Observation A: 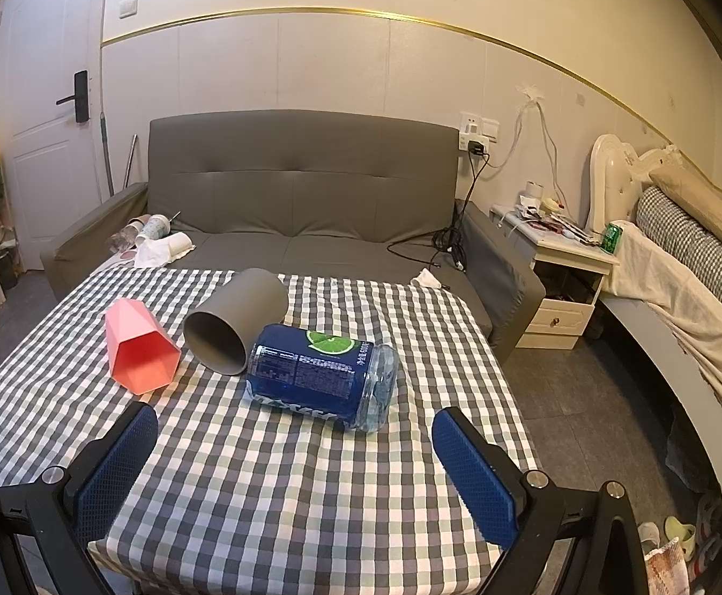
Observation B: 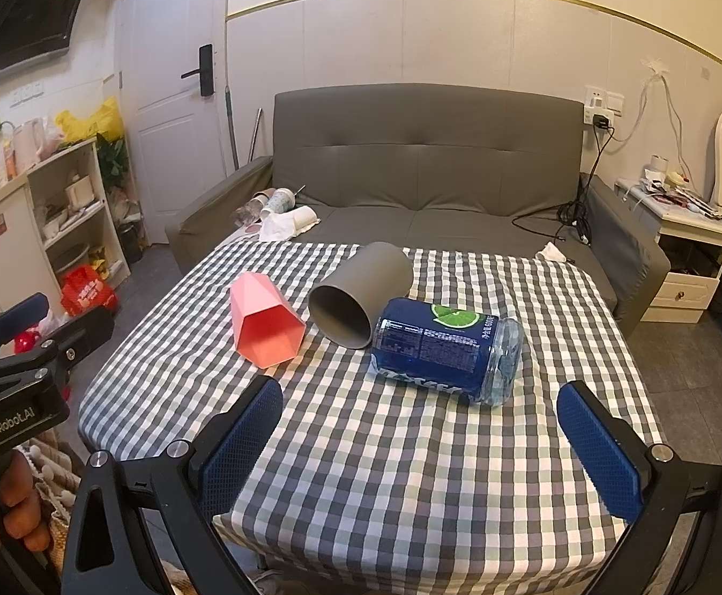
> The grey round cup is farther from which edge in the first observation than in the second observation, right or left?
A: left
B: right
B
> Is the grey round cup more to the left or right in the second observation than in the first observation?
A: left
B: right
B
